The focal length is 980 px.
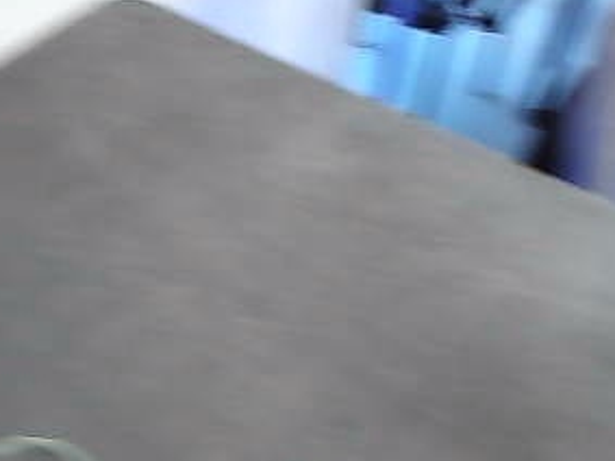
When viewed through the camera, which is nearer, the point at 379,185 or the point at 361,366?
the point at 361,366

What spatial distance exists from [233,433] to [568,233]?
39.5 centimetres

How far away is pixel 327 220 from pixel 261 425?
0.788 feet

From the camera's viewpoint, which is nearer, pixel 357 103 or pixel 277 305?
pixel 277 305

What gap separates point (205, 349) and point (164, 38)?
1.457ft

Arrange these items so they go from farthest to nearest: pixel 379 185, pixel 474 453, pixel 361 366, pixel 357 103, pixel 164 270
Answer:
pixel 357 103 → pixel 379 185 → pixel 164 270 → pixel 361 366 → pixel 474 453

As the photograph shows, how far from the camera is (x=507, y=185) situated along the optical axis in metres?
0.975

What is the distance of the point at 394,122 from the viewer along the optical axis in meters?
1.029

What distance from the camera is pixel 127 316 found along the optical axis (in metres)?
0.794

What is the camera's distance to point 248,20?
4.486 feet

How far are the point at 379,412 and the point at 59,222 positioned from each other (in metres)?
0.329

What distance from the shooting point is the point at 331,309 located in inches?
32.49

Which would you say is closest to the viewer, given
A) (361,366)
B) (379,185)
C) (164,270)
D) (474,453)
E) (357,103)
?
(474,453)

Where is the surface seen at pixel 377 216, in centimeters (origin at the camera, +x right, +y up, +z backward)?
(6.5, 1.3, -91.9)

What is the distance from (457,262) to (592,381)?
16.1 cm

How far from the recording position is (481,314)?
84.1 centimetres

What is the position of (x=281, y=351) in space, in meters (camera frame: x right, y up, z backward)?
(-0.021, -0.097, -0.785)

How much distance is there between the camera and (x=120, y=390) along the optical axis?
2.426 ft

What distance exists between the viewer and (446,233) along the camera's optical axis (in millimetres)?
913

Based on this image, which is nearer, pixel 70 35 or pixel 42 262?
pixel 42 262

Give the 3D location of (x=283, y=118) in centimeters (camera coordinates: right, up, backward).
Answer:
(-2.4, 11.3, -101.4)

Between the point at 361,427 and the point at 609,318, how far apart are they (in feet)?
0.850

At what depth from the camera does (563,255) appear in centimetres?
90.8
